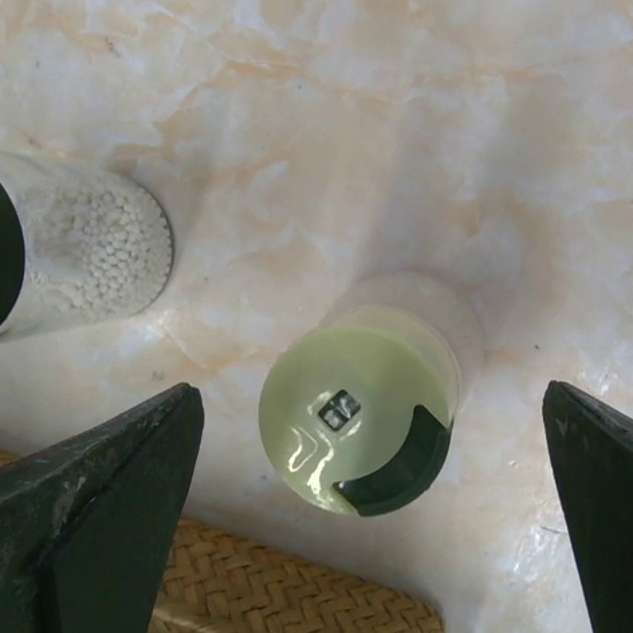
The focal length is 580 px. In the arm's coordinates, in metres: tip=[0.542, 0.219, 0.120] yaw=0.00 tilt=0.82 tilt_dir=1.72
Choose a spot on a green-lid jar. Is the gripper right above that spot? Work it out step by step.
Green-lid jar: at (361, 420)
Where the gripper would land: (372, 395)
Offset right in the picture ≈ 0.000 m
Offset up in the picture ≈ -0.003 m
Picture right, in the arm's axes = (cos(yaw), sin(yaw)) = (cos(0.00), sin(0.00)) = (1.000, 0.000)
Picture up, in the arm's axes = (-sin(yaw), cos(yaw)) = (0.000, 1.000)
Move = offset right * picture right + offset up * picture up = 0.000 * (1.000, 0.000) + (-0.003) * (0.000, 1.000) = (0.000, -0.003) m
New position = tip + move = (0.542, 0.219) + (0.000, -0.003) = (0.542, 0.216) m
Distance to move = sqrt(0.000^2 + (-0.003)^2) = 0.003 m
Lined up (within 0.02 m)? 0.003 < 0.02, so yes
